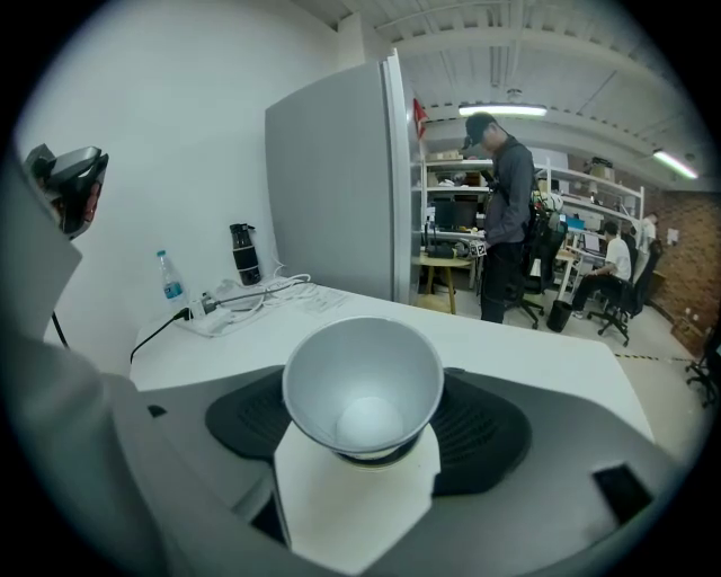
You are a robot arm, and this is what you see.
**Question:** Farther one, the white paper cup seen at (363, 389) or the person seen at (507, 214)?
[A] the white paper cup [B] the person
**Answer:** [B] the person

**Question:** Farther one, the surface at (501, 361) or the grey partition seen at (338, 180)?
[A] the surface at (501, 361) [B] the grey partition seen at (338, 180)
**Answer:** [B] the grey partition seen at (338, 180)

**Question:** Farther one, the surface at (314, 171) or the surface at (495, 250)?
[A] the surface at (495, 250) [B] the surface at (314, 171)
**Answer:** [A] the surface at (495, 250)

